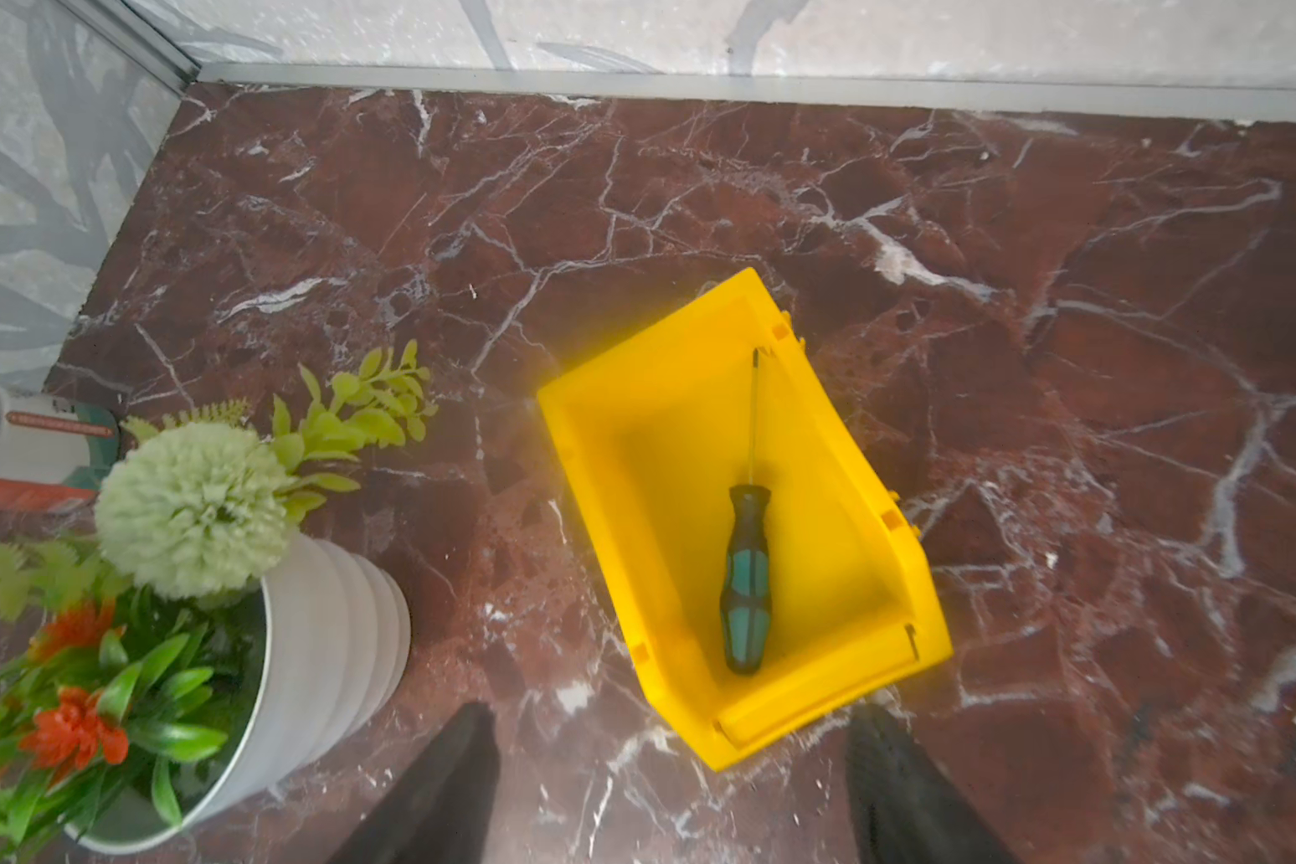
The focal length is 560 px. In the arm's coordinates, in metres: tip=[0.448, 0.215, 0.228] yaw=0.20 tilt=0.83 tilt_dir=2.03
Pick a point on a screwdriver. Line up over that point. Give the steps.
Screwdriver: at (743, 605)
Spot straight below the gripper: (779, 650)
Error right in the picture ≈ -0.014 m
Error up in the picture ≈ 0.019 m
Picture right, in the arm's axes = (cos(yaw), sin(yaw)) = (cos(0.20), sin(0.20)) = (0.980, 0.199)
Picture up, in the arm's axes = (-sin(yaw), cos(yaw)) = (-0.199, 0.980)
Move = error right × picture right + error up × picture up = -0.014 × (0.980, 0.199) + 0.019 × (-0.199, 0.980) = (-0.018, 0.016) m
Target = tip + move = (0.448, 0.215) + (-0.018, 0.016) = (0.430, 0.231) m
Distance to move = √((-0.018)² + 0.016²) = 0.024 m
Lined up to begin with (within 0.02 m)? 0.024 ≥ 0.02, so no
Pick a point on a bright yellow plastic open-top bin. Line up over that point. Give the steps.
Bright yellow plastic open-top bin: at (647, 417)
Spot straight below the gripper: (779, 650)
Error right in the picture ≈ -0.072 m
Error up in the picture ≈ 0.120 m
Picture right, in the arm's axes = (cos(yaw), sin(yaw)) = (cos(0.20), sin(0.20)) = (0.980, 0.199)
Picture up, in the arm's axes = (-sin(yaw), cos(yaw)) = (-0.199, 0.980)
Move = error right × picture right + error up × picture up = -0.072 × (0.980, 0.199) + 0.120 × (-0.199, 0.980) = (-0.094, 0.103) m
Target = tip + move = (0.448, 0.215) + (-0.094, 0.103) = (0.354, 0.318) m
Distance to move = √((-0.094)² + 0.103²) = 0.139 m
Lined up to begin with (within 0.02 m)? 0.139 ≥ 0.02, so no
